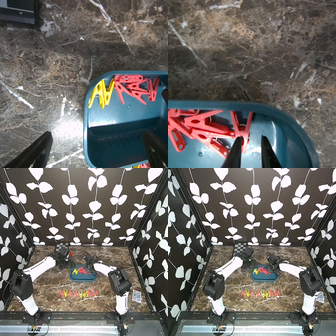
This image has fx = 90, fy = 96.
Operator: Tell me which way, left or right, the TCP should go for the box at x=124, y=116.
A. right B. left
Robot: A
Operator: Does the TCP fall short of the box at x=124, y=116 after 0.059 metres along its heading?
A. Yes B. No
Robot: A
